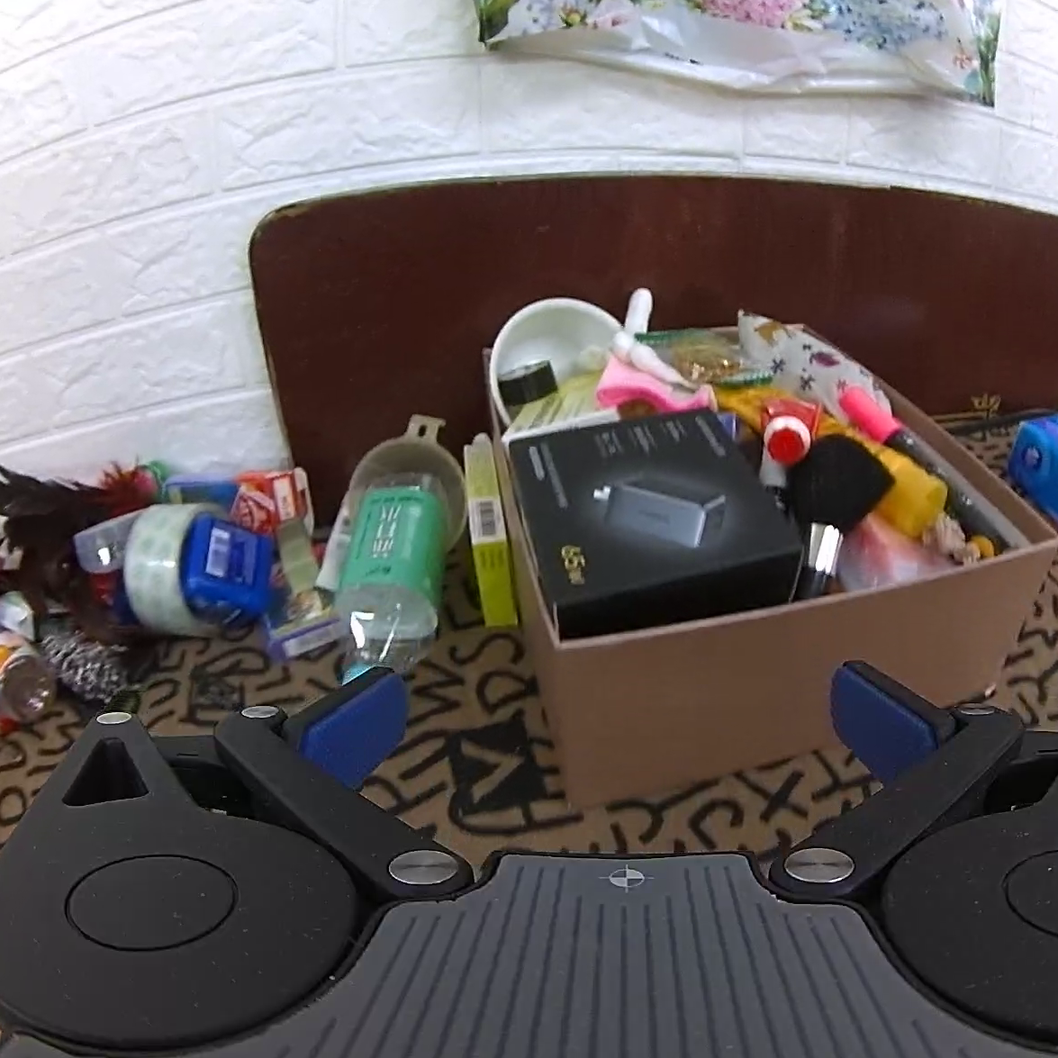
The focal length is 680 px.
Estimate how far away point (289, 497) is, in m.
0.431
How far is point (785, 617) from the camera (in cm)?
25.7
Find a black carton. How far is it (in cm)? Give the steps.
Position in the image: (651, 522)
Edge pixels: (530, 542), (773, 500)
Span in pixels = sqrt((773 - 530)^2 + (542 - 500)^2) = 247 px
Physical span: about 10.0 cm
Distance = focal length * physical span / span in pixels = 680 * 10.0 / 247 = 27.5 cm
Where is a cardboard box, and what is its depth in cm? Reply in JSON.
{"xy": [651, 709], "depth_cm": 26.9}
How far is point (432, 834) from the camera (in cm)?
28.8
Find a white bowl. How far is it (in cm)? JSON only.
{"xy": [551, 331], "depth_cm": 44.9}
